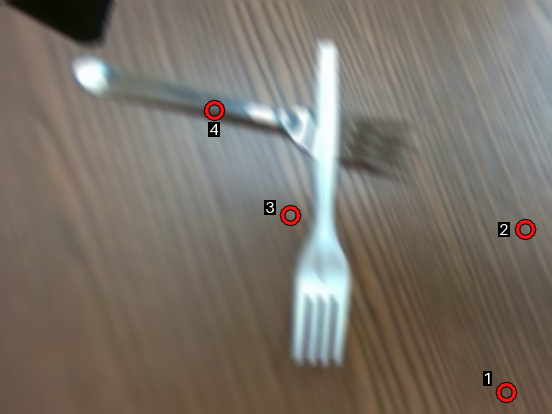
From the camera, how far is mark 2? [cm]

22.8

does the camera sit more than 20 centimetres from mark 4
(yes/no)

yes

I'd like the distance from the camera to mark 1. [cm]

21.8

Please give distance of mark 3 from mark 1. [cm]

13.8

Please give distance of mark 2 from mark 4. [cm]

17.8

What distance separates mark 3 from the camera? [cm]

25.0

